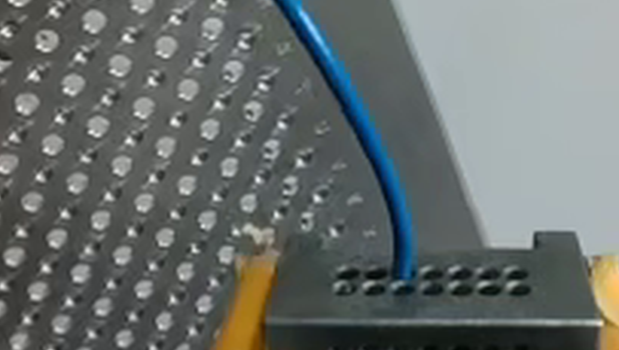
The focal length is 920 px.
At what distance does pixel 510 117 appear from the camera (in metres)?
1.107

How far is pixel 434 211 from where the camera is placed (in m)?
0.431

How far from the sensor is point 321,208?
1.391ft

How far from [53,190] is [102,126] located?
0.116 ft

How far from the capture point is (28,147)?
396 millimetres

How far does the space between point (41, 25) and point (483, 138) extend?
798mm

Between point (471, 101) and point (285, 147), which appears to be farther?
point (471, 101)

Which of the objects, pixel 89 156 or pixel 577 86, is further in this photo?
pixel 577 86

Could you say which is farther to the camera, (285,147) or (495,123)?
(495,123)

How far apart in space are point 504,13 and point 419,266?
0.917 m

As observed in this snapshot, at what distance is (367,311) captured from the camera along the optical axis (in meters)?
0.108

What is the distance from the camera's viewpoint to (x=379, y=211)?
42.8cm

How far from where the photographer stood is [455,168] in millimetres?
423

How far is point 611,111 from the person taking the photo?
3.744 feet

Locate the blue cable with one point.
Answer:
(327, 74)

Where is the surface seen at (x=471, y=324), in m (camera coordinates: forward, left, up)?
(0.106, -0.019, -0.018)

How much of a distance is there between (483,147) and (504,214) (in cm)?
12.7

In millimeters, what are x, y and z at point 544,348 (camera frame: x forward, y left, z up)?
(107, -28, -21)
